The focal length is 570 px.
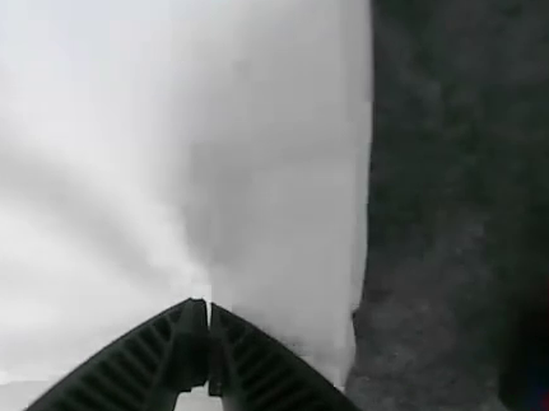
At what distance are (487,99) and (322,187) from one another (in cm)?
3.4

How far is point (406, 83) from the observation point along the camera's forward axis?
10.2 cm

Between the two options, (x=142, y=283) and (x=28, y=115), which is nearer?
(x=28, y=115)

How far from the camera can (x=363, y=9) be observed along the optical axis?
94mm

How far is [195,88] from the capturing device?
10.3 cm

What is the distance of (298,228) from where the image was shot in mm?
121

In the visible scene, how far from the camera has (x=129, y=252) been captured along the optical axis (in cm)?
12.4

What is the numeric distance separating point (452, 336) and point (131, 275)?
0.078 metres

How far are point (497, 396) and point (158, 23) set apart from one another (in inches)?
4.95

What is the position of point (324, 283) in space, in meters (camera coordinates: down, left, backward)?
(0.017, -0.011, -0.127)

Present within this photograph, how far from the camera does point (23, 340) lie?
0.144m

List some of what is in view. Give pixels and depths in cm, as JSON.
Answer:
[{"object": "white shirt", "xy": [78, 149], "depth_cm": 11.0}]

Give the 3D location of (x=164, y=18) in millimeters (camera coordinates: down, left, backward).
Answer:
(-31, 18, -95)

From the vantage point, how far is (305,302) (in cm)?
12.9

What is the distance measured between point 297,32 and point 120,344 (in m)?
0.066

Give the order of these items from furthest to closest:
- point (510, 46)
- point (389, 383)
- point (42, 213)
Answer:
point (389, 383), point (42, 213), point (510, 46)

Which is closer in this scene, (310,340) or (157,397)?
(157,397)

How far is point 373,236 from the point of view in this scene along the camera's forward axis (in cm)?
12.3
